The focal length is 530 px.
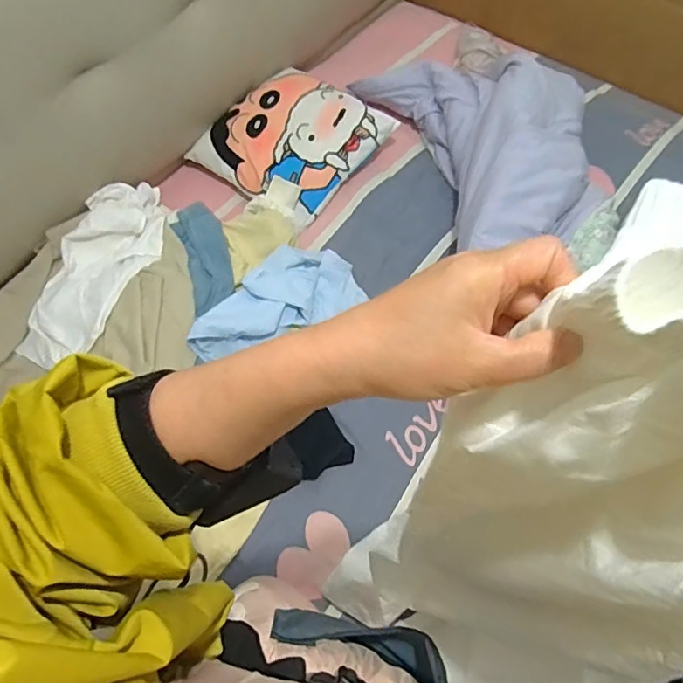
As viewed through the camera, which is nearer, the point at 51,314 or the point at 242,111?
the point at 51,314

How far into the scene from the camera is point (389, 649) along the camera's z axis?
519mm

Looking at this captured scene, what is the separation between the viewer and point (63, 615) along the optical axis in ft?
0.860

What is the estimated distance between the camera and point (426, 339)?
0.225m

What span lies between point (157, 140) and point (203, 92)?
16.8cm

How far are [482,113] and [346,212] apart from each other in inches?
15.30

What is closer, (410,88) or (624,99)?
(410,88)

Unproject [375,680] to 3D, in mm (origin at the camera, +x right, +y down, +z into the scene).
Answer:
(27, 268, 417)

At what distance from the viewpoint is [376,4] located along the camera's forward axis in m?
1.657

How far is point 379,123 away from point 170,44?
498mm

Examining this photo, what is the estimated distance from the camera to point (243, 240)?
3.807 ft

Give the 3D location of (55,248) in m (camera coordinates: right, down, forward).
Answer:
(-0.586, -0.191, 1.082)

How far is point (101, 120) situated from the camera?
3.616 ft

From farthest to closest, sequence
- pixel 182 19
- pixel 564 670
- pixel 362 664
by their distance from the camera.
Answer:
pixel 182 19 → pixel 564 670 → pixel 362 664

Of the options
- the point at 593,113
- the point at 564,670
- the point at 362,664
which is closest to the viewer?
the point at 362,664

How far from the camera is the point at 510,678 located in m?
0.634

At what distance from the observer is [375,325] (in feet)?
0.773

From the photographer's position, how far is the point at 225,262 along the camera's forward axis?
43.64 inches

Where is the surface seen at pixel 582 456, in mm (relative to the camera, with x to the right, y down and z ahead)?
(115, 55, 253)

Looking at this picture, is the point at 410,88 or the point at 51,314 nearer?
the point at 51,314

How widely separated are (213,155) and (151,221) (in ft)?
0.857

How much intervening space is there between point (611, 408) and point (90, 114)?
1.176 metres

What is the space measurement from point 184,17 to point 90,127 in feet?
1.038
